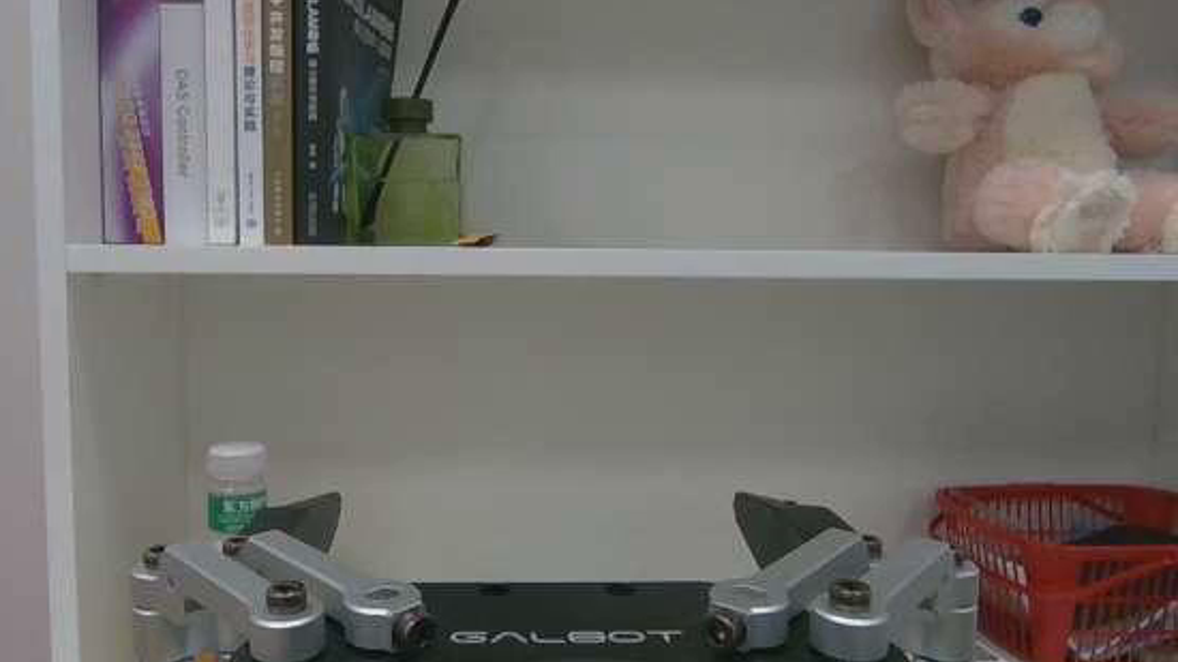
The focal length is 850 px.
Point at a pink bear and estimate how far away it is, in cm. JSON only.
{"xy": [1018, 41], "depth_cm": 70.6}
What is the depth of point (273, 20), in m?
0.585
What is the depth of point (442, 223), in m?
0.666
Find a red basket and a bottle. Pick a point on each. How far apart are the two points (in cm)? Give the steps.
Red basket: pixel (1076, 609), depth: about 66.9 cm
Bottle: pixel (238, 465), depth: about 58.1 cm
Gap in the image plane: about 65.5 cm
Depth gap = 66.9 - 58.1 = 8.8 cm
Total distance = sqrt(gap in the image plane^2 + depth gap^2) = sqrt(65.5^2 + 8.8^2) = 66.1 cm
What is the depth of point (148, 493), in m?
0.691
